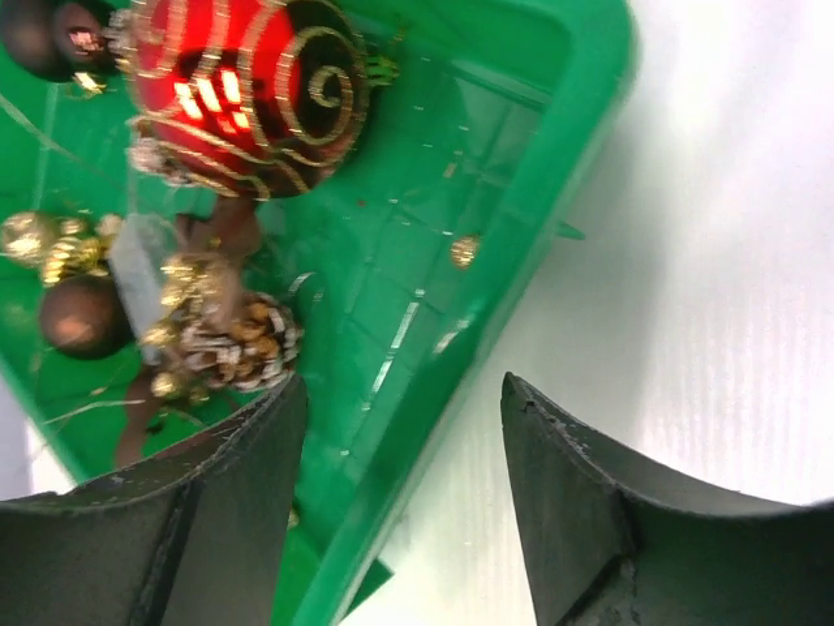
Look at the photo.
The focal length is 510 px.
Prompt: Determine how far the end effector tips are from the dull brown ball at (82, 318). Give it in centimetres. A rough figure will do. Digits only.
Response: 20

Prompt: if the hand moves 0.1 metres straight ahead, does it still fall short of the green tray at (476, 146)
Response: No.

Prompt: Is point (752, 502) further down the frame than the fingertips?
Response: Yes.

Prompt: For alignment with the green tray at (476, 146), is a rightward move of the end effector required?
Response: Yes.

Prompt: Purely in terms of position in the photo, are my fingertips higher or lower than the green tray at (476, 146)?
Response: Lower.

